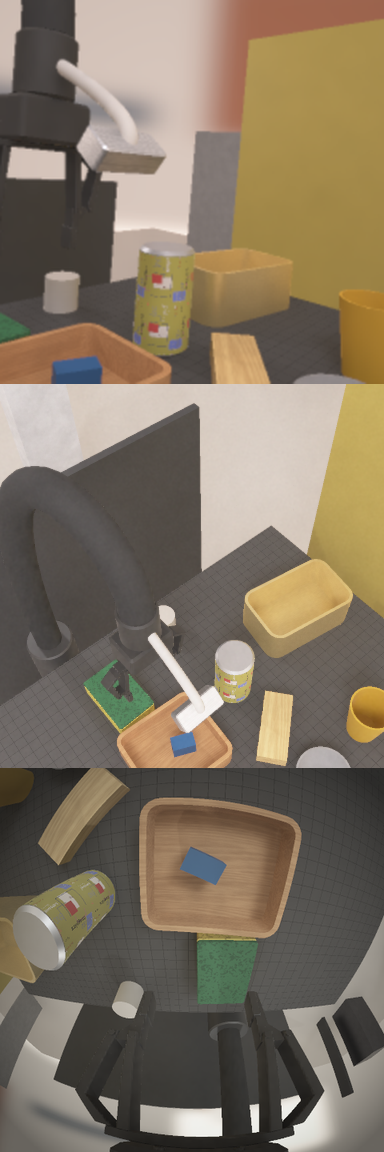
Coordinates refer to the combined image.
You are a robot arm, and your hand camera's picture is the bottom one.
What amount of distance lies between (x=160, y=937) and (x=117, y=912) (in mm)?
70

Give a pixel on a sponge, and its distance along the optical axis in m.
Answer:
(224,967), 0.230 m

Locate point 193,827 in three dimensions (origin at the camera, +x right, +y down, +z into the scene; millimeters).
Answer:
(1, -142, 158)

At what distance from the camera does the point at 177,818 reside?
15.2cm

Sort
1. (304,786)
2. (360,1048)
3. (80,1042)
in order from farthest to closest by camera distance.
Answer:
(360,1048) → (80,1042) → (304,786)

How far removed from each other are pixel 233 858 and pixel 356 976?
224.8cm

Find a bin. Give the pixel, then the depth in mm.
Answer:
(3, 937), 243 mm

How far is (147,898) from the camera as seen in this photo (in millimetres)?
179

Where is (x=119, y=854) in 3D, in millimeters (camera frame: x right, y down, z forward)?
(-87, -125, 178)

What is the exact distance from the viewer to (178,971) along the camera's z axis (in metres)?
0.29

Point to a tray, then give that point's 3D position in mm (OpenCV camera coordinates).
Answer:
(228, 840), at (39, -131, 165)

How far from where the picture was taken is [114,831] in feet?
0.52

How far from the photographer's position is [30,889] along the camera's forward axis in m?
0.19

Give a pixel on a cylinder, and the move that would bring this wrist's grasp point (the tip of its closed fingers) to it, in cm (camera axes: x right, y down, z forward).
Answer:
(127,999), offset (-11.0, 3.2, 13.0)

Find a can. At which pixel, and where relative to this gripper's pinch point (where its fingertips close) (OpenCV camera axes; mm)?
(62, 918), offset (-108, -63, -28)

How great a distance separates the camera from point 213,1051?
0.54 metres

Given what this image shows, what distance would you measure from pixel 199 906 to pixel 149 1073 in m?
0.51

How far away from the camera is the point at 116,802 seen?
13.7cm

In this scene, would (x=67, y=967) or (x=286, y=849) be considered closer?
(x=286, y=849)

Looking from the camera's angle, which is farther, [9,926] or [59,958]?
[9,926]

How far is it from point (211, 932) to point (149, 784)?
0.617ft

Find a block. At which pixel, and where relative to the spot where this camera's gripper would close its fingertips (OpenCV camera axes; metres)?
(203, 865), offset (0.004, -0.121, 0.014)

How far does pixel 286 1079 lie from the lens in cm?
43.8
